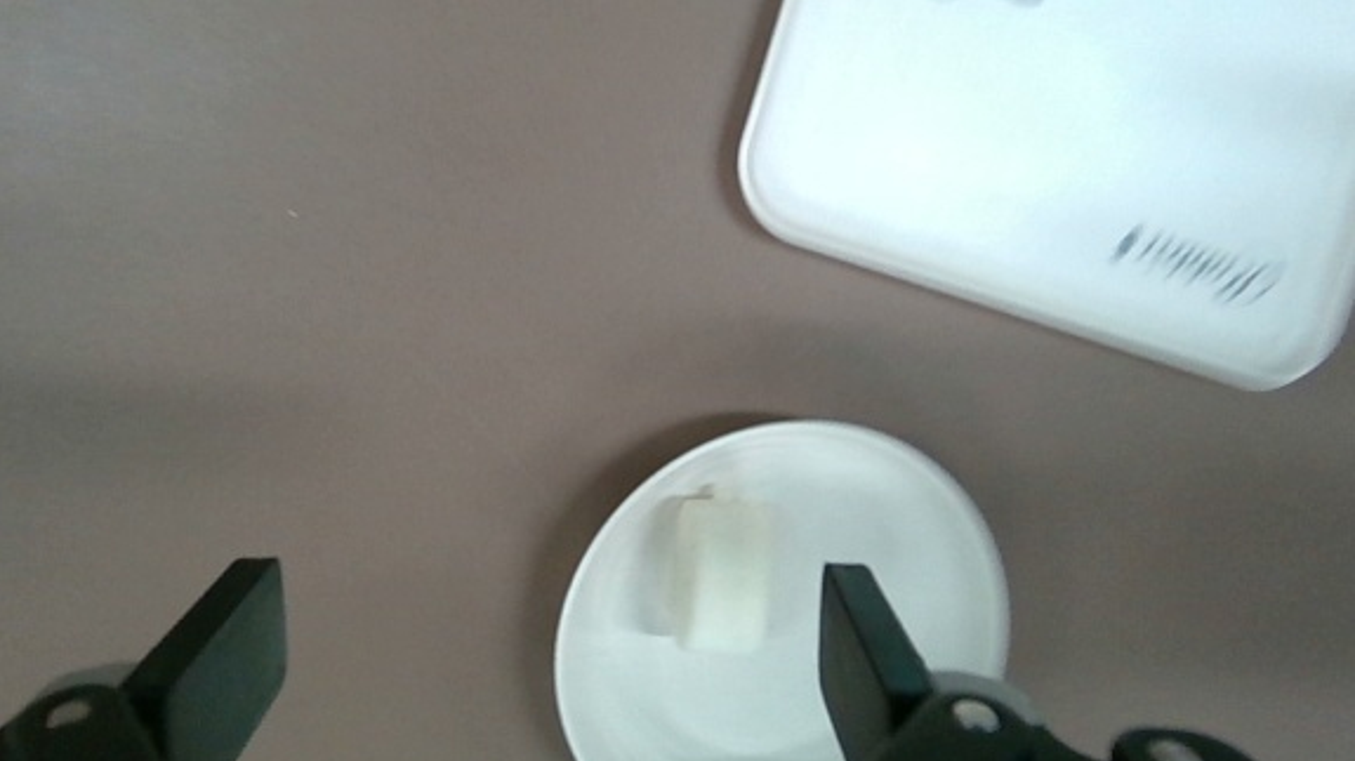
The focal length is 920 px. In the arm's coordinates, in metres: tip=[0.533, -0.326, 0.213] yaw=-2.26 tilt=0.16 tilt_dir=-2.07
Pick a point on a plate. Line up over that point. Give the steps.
Plate: pixel (686, 738)
Going straight down, the gripper lands at: (504, 392)
Offset right in the image ≈ 0.075 m
Offset up in the image ≈ -0.157 m
Image right, in the arm's axes = (cos(yaw), sin(yaw)) = (cos(-2.26), sin(-2.26)) = (-0.636, -0.772)
Image up, in the arm's axes = (-sin(yaw), cos(yaw)) = (0.772, -0.636)
Move = offset right · image right + offset up · image up = 0.075 · (-0.636, -0.772) + (-0.157) · (0.772, -0.636) = (-0.169, 0.042) m
Goal = tip + move = (0.533, -0.326) + (-0.169, 0.042) = (0.364, -0.284) m
Length of the move = √((-0.169)² + 0.042²) = 0.174 m
Lined up before the move (within 0.02 m)? 0.174 ≥ 0.02, so no
